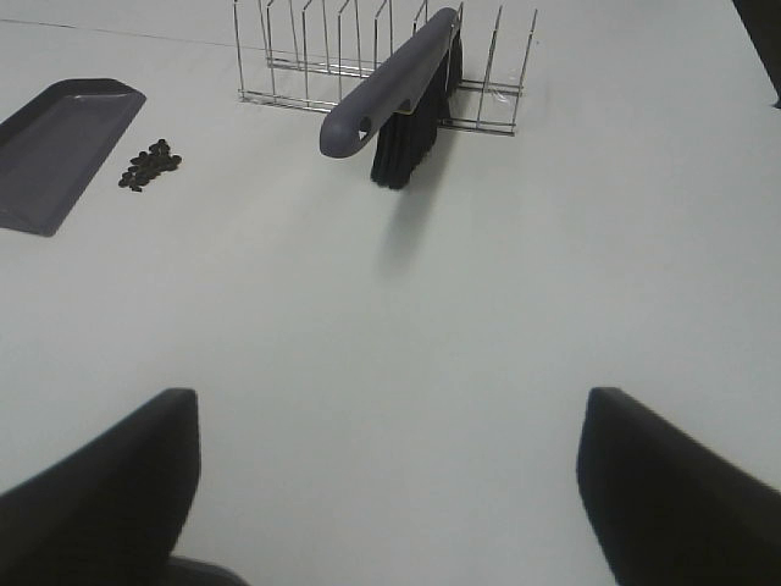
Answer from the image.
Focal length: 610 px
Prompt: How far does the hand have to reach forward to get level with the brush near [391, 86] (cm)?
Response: approx. 38.0 centimetres

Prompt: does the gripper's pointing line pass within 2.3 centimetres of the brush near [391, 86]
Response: no

